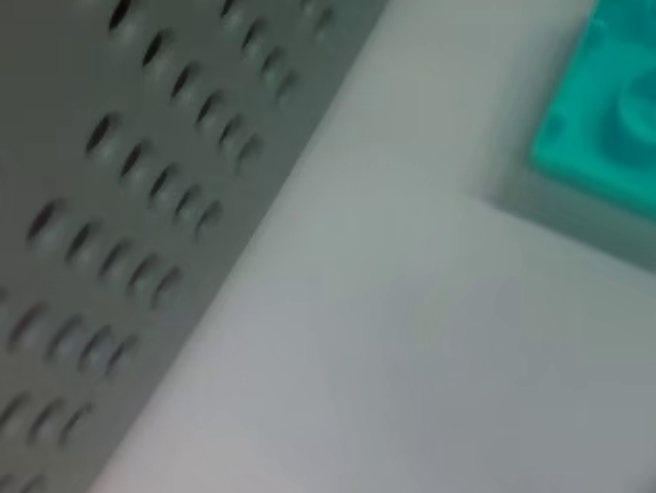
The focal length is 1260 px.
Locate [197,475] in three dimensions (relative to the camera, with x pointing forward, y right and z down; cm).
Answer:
(20.2, -2.0, 3.6)

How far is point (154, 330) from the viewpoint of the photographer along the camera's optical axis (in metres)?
0.173

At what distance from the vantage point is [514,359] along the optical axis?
19.8 centimetres

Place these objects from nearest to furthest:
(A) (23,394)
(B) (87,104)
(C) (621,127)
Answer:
(B) (87,104) → (A) (23,394) → (C) (621,127)

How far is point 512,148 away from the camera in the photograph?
20.4 centimetres

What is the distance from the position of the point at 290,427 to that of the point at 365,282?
2.5 cm

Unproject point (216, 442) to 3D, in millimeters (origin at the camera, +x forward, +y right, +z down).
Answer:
(202, -17, 31)

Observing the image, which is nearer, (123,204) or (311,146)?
(123,204)

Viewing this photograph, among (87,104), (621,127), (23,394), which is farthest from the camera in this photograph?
(621,127)

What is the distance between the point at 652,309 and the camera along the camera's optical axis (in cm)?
19.6

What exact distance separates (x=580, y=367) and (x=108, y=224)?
0.285 ft

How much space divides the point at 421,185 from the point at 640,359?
0.045 meters

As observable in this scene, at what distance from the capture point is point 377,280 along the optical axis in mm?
203

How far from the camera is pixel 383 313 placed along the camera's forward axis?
0.202 m

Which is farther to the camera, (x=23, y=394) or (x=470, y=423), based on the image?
(x=470, y=423)

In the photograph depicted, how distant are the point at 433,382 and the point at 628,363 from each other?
31 mm

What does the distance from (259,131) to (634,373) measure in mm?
72

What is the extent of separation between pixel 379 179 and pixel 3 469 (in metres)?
0.079

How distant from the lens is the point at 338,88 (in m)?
0.194

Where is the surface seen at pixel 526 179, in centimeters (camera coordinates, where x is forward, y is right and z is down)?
(20.3, 3.2, -1.1)

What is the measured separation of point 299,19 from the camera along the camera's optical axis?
161 millimetres

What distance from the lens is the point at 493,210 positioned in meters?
0.203

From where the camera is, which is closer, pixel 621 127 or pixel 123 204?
pixel 123 204
